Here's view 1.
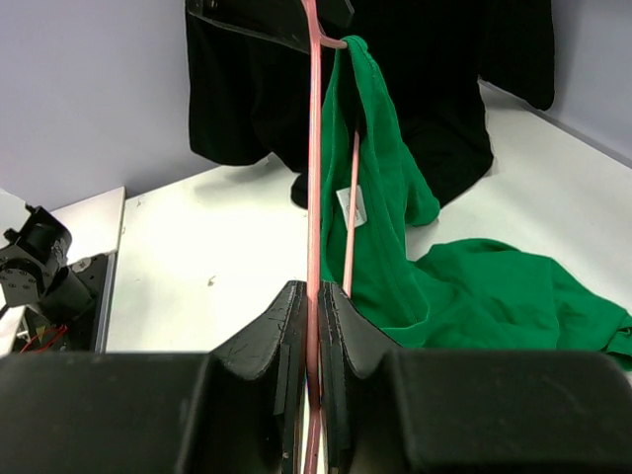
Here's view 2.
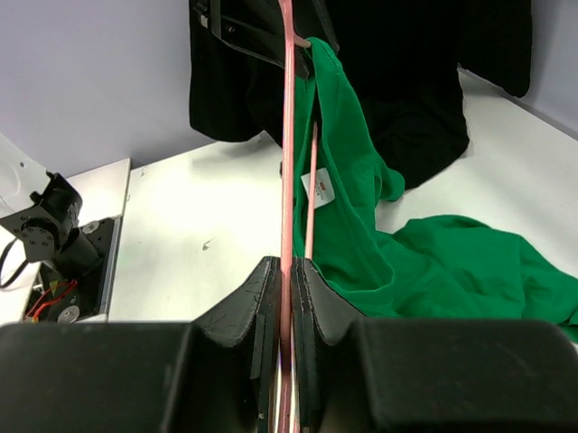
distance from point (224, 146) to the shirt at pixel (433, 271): 48.5 cm
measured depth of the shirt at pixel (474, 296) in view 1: 37.1 cm
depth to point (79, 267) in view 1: 58.3 cm
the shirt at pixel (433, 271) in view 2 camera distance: 35.2 cm
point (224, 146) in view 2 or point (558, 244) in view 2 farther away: Point (224, 146) in view 2
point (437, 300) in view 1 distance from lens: 36.3 cm
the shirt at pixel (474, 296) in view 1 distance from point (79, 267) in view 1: 55.0 cm
